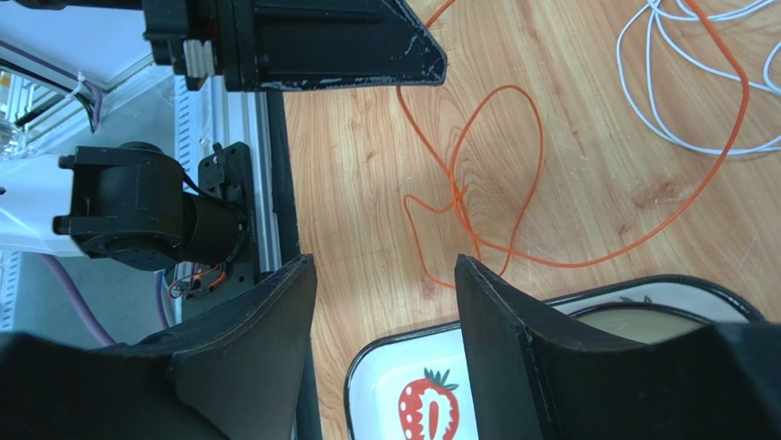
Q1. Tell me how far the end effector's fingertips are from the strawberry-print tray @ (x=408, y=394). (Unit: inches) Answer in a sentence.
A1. Measured from the fingertips, the strawberry-print tray is 7 inches away.

